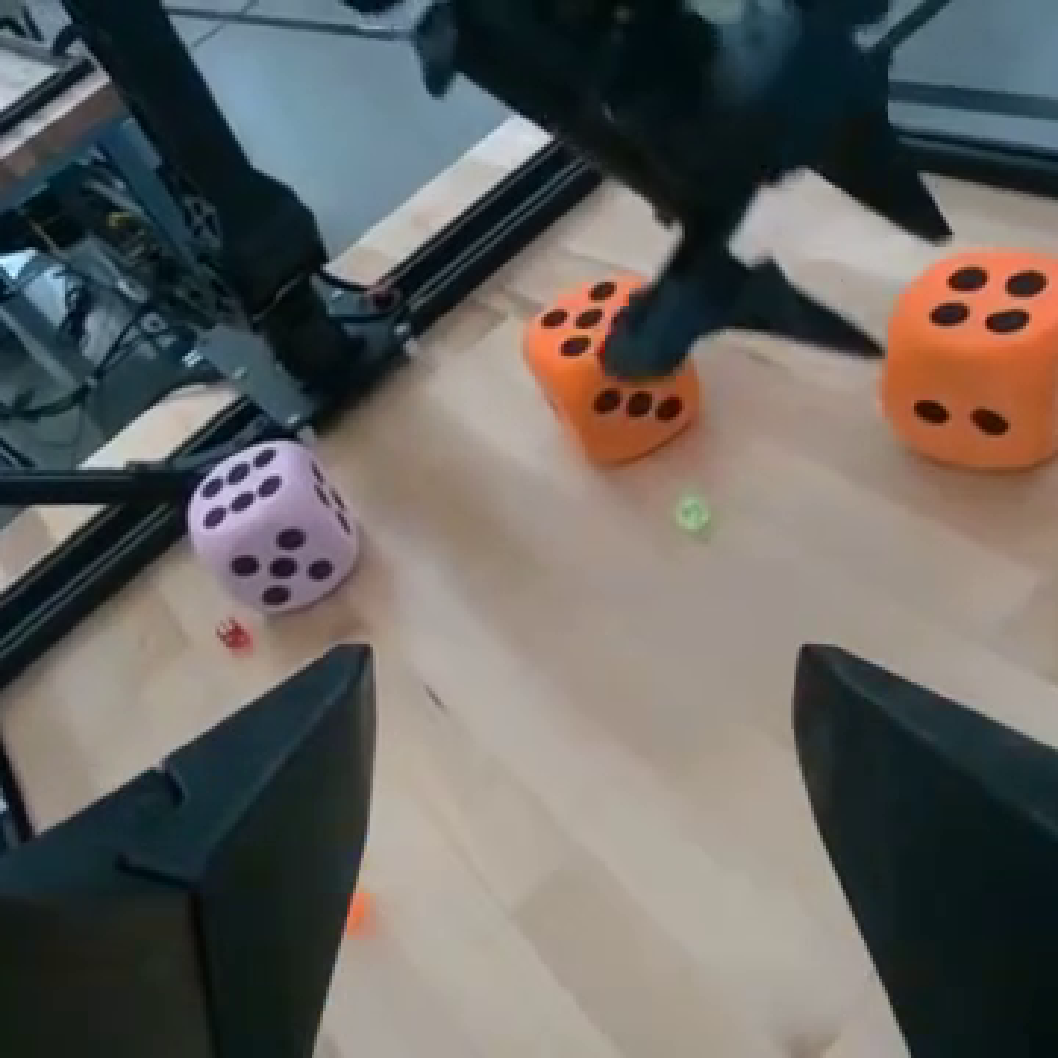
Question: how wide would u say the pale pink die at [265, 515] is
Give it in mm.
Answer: 86 millimetres

